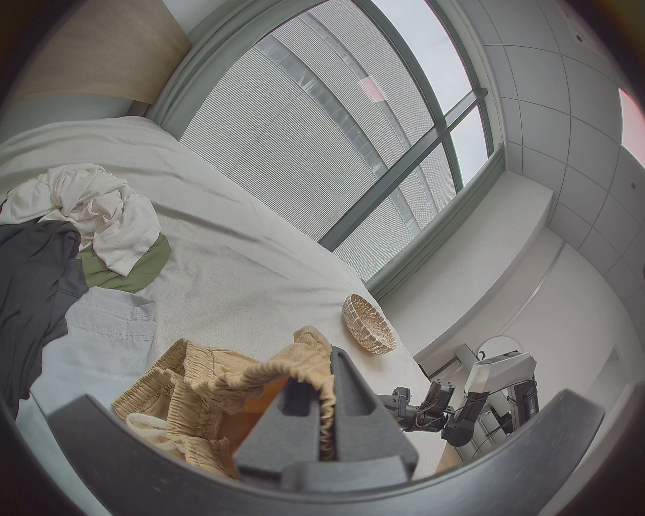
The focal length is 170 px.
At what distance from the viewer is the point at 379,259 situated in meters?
1.797

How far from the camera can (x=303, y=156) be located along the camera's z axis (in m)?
1.099

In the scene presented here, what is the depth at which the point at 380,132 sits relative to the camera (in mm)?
1156

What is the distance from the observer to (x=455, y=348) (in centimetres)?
180.5

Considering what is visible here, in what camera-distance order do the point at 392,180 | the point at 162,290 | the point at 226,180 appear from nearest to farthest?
the point at 162,290 < the point at 226,180 < the point at 392,180

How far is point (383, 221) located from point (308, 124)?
3.367ft

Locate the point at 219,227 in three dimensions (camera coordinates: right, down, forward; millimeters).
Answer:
(-304, -90, 474)

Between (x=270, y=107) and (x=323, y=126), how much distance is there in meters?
0.370

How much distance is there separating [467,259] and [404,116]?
1614 mm

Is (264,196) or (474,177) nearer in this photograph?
(264,196)

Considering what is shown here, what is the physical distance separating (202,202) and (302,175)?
2.749ft

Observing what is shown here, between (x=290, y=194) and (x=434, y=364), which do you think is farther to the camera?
(x=434, y=364)

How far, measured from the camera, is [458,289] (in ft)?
5.137

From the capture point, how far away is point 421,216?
1658 mm

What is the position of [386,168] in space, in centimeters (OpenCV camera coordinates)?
(57.2, -78.0, 137.0)

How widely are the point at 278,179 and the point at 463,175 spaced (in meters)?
2.079

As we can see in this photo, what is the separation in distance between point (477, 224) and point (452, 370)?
1871mm

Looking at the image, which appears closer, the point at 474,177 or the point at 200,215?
the point at 200,215

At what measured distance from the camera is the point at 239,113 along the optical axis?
79.4 cm

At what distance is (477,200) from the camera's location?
5.414ft

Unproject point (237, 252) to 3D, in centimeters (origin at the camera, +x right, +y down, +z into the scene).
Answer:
(-23.6, -1.6, 46.1)

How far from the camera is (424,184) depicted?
4.786ft

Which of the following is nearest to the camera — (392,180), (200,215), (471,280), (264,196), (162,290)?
(162,290)
